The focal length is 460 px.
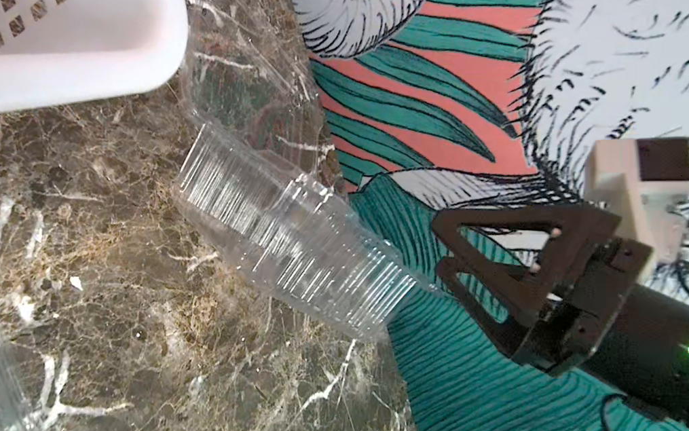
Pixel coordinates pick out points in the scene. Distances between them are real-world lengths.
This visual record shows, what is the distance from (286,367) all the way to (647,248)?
22.9 cm

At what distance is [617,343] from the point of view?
0.920 feet

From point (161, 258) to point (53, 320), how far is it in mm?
82

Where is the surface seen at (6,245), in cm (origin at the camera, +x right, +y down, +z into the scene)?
(-15.8, 1.2, 18.2)

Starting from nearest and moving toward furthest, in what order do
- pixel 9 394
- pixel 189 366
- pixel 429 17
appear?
pixel 9 394, pixel 189 366, pixel 429 17

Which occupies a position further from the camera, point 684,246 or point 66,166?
point 684,246

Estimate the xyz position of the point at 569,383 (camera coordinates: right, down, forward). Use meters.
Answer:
(0.235, 0.177, 0.580)

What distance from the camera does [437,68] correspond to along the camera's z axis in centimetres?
56.2

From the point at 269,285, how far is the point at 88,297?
0.160 m

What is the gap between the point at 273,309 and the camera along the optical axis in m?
0.364

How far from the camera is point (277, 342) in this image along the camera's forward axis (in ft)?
1.176

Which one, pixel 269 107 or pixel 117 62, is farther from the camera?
pixel 269 107

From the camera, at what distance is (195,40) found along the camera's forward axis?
35.0 cm

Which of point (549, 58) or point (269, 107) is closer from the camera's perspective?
point (269, 107)

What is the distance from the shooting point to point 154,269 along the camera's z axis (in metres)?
0.261

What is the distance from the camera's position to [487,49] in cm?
54.3

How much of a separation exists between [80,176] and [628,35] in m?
0.485

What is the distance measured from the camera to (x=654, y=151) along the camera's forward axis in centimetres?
31.7

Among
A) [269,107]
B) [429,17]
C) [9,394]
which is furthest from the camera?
[429,17]

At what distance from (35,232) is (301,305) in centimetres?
21.9

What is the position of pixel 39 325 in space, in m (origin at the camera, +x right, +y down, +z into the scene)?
(-0.145, 0.049, 0.187)

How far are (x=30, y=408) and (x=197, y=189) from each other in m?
0.173

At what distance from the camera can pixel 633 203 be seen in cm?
30.2
